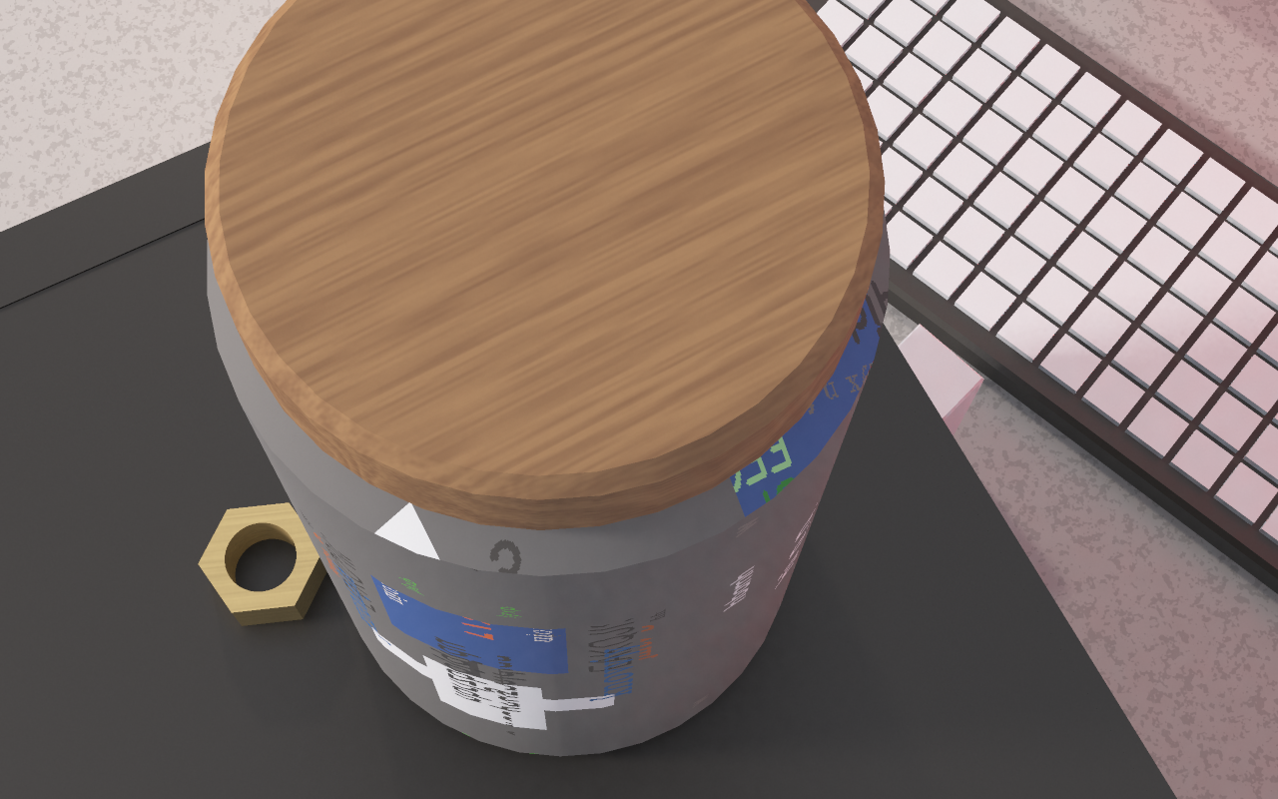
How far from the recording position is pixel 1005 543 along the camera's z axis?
13.32 inches

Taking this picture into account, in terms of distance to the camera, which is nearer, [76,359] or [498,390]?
[498,390]

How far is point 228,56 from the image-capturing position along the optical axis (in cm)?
71.0

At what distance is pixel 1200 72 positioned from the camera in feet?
2.351

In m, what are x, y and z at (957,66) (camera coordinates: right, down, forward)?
(0.123, -0.129, 0.699)

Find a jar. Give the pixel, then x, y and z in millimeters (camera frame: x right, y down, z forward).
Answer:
[550,333], at (-9, -7, 194)

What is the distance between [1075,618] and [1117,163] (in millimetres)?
174

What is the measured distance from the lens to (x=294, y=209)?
0.653ft

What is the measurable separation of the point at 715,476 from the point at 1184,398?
488 mm

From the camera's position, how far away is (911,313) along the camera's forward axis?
0.669 m

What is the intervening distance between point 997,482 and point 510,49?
0.475m

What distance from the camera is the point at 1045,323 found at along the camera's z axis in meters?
0.658

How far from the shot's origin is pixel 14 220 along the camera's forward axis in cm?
68.2

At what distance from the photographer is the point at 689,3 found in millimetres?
210

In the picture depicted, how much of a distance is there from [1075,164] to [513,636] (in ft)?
1.634

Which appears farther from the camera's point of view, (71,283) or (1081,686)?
(71,283)

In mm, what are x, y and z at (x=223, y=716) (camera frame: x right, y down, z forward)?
(-74, 57, 323)

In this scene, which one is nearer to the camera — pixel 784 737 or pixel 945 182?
pixel 784 737
